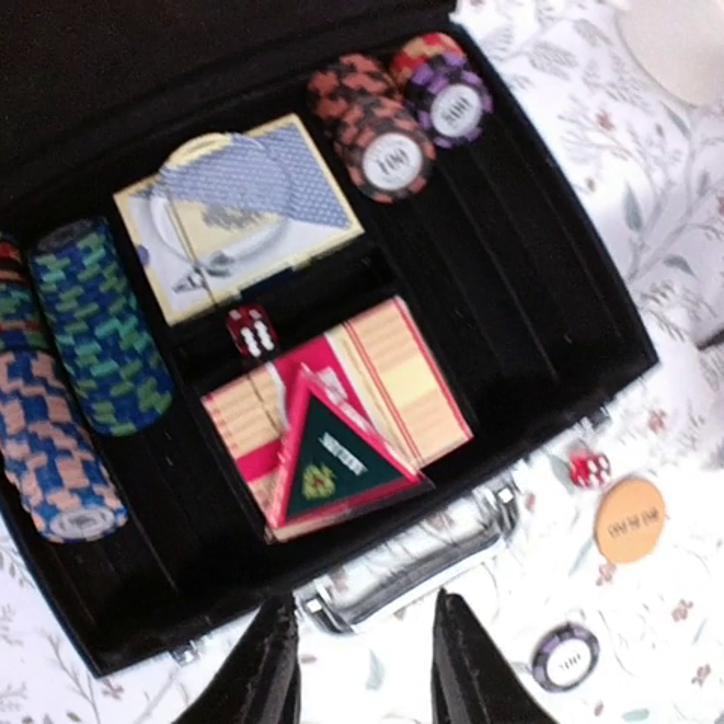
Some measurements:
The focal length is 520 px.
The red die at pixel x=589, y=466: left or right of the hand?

Confirmed: right.

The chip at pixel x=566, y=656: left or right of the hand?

Confirmed: right.

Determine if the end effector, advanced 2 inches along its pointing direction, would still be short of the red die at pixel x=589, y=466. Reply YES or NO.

YES

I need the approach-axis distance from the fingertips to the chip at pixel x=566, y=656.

7.3 centimeters along the approach axis.

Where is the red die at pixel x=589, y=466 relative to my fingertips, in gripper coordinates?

Move the gripper 11.0 centimeters to the right, 6.3 centimeters down and 12.5 centimeters forward.

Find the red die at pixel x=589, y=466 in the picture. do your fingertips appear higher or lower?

The fingertips are lower in the picture.

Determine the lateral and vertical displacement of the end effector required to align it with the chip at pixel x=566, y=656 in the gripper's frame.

The alignment correction needed for the chip at pixel x=566, y=656 in the end effector's frame is 10.6 centimeters to the right and 15.4 centimeters down.

